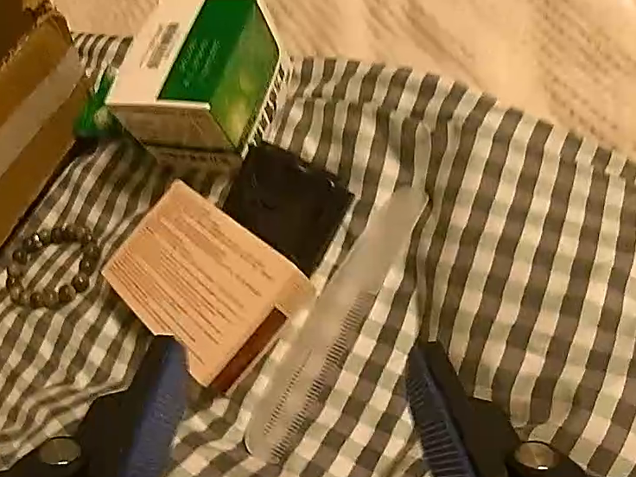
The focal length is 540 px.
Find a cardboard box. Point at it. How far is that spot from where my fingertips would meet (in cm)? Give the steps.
Where the fingertips would meet: pixel (302, 360), depth ≈ 12.9 cm
Cardboard box: pixel (205, 71), depth ≈ 28.2 cm
Ahead = object depth - fingertip depth = 28.2 - 12.9 = 15.3 cm
Right of the fingertips ≈ -5.2 cm
Down from the fingertips ≈ -11.4 cm
Total distance = √(ahead² + right² + down²) = √(15.3² + (-5.2)² + (-11.4)²) = 19.8 cm
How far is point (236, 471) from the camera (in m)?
0.226
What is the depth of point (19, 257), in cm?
35.0
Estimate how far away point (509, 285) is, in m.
0.223
